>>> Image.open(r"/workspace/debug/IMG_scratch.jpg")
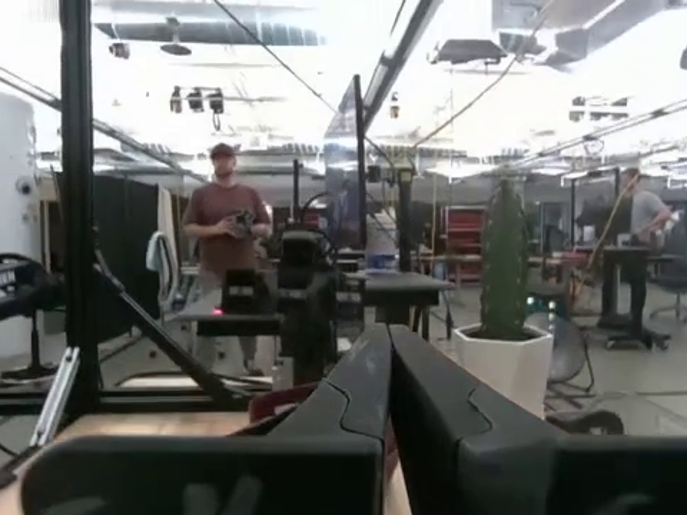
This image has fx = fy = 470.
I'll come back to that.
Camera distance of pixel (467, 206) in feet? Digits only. 14.7
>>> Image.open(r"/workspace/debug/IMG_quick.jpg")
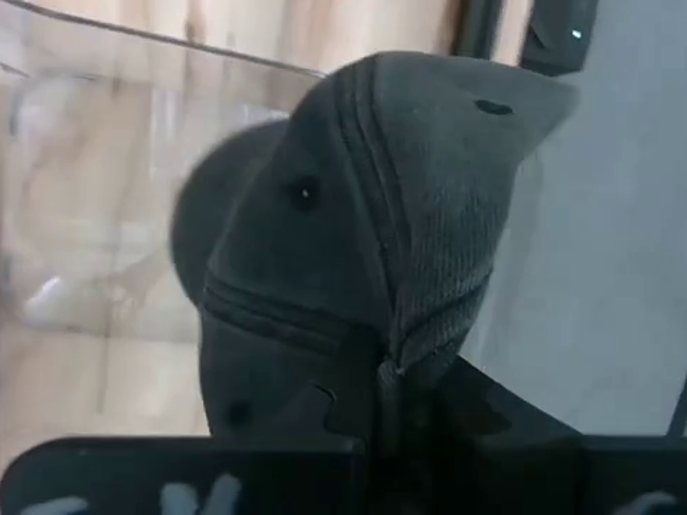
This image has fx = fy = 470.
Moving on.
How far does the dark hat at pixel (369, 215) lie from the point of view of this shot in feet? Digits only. 0.3
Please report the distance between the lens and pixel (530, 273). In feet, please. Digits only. 4.3
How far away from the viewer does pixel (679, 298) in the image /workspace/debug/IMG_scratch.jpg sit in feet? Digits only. 15.1
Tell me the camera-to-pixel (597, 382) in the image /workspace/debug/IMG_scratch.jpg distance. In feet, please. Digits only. 11.0
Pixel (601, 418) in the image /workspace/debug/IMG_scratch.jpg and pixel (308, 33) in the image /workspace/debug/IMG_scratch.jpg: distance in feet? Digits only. 12.7
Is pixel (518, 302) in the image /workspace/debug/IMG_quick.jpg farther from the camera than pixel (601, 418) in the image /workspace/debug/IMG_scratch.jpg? yes
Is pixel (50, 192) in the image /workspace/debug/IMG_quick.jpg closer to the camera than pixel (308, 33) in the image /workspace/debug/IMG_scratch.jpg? yes
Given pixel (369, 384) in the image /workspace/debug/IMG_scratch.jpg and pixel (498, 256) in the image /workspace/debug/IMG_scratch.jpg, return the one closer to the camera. pixel (369, 384) in the image /workspace/debug/IMG_scratch.jpg
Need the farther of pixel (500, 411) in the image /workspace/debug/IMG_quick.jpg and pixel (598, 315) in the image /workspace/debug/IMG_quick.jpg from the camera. pixel (598, 315) in the image /workspace/debug/IMG_quick.jpg
